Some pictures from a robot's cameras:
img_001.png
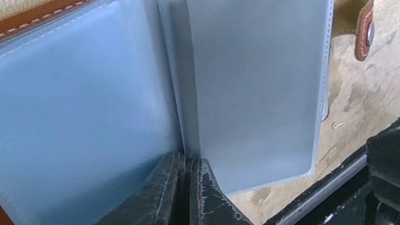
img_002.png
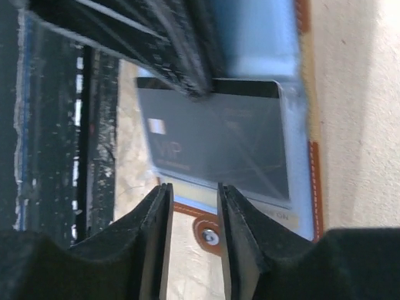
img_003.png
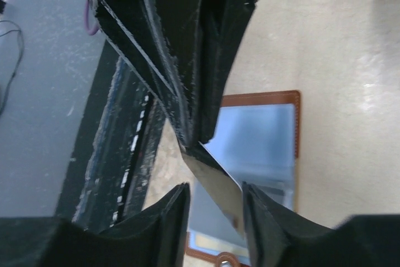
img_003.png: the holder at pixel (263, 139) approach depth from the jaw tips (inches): 2
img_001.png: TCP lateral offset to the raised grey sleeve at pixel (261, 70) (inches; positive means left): -1
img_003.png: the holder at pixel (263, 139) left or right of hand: right
